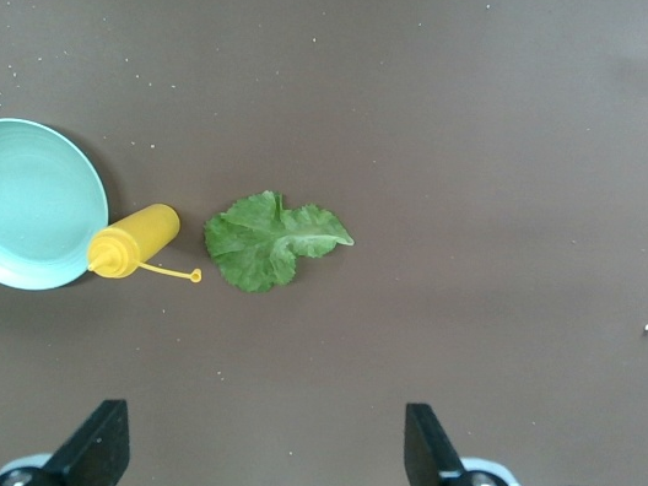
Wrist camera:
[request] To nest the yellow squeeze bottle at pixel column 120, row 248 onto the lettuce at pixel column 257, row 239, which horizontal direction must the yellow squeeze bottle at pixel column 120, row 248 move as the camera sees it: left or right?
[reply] right
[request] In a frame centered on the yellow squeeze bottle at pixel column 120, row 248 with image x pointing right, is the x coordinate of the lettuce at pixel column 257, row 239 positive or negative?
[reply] positive
